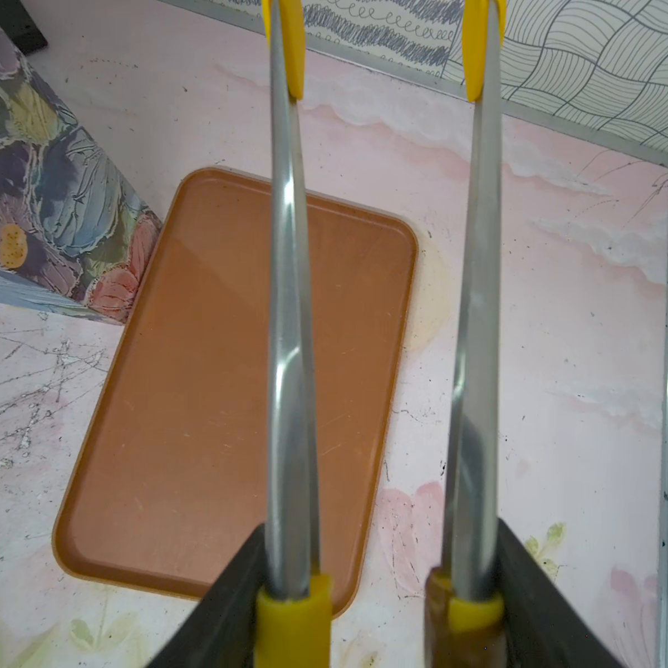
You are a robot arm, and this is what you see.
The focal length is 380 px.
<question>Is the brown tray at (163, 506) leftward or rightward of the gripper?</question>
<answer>Left</answer>
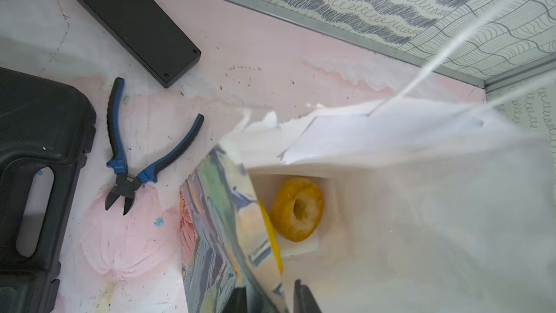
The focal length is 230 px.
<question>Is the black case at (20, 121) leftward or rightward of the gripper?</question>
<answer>Left</answer>
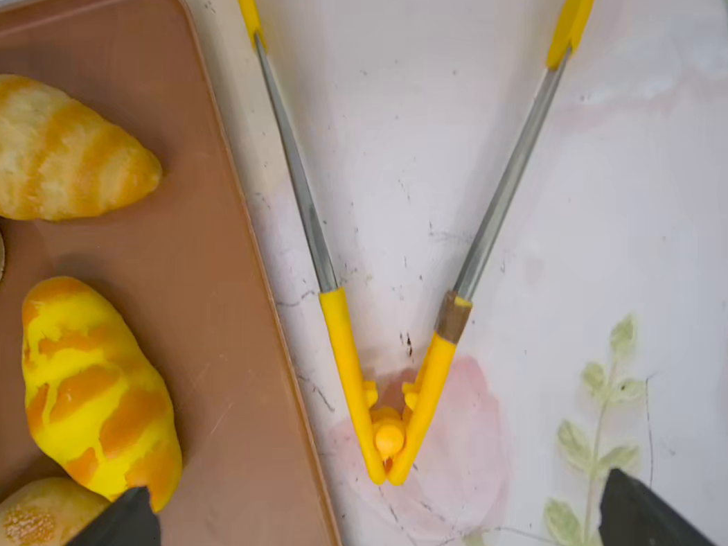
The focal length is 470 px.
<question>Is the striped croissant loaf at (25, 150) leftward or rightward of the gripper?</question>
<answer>Left</answer>
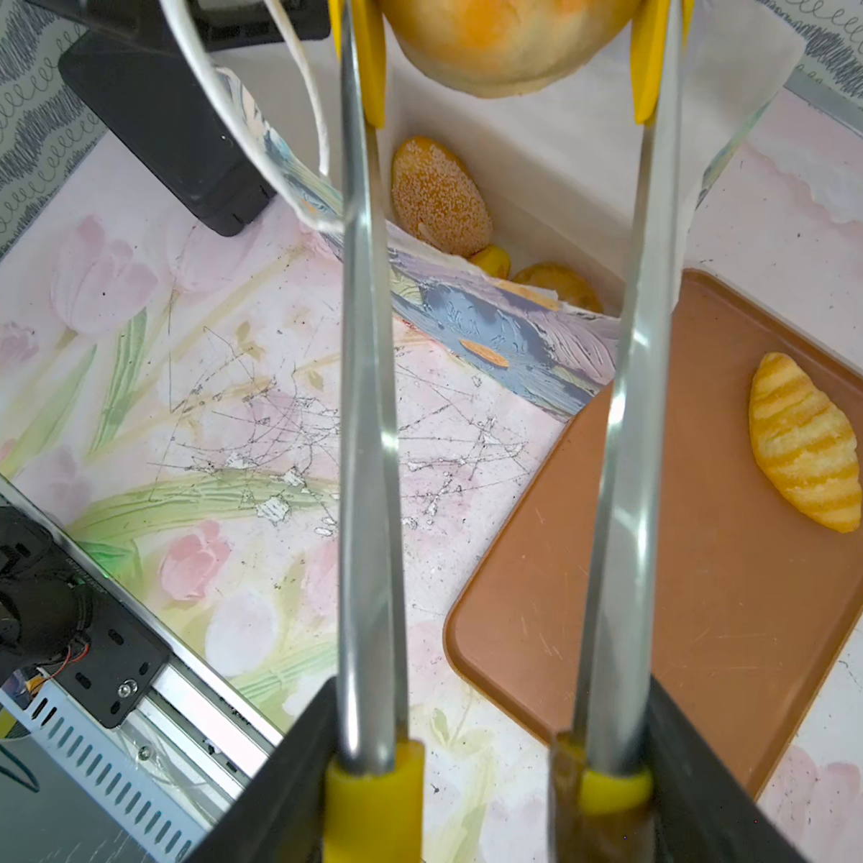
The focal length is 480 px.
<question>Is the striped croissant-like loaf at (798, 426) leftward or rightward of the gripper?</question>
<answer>Right</answer>
